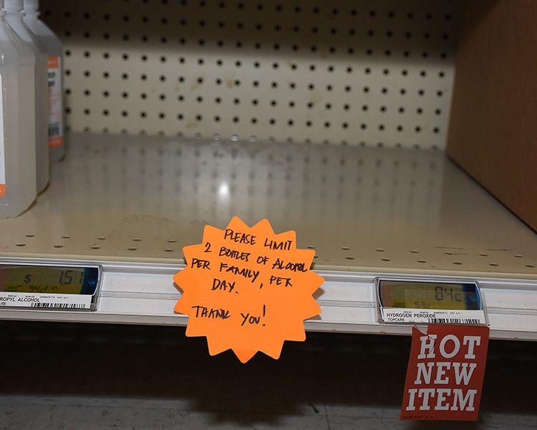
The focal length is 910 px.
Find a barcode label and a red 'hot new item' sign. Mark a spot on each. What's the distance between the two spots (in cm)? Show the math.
Barcode label: pixel (432, 316), depth ~ 57.3 cm
Red 'hot new item' sign: pixel (445, 373), depth ~ 58.8 cm
Difference in the image plane ~ 4.0 cm
Depth difference = 58.8 - 57.3 = 1.5 cm
Distance = sqrt(difference in the image plane**2 + depth difference**2) = sqrt(4.0**2 + 1.5**2) = 4.3 cm
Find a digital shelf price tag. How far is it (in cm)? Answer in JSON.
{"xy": [429, 302], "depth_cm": 57.7}
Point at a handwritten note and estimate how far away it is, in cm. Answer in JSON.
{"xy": [248, 289], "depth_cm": 56.9}
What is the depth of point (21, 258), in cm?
57.2
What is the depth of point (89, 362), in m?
0.77
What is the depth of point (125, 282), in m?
0.58
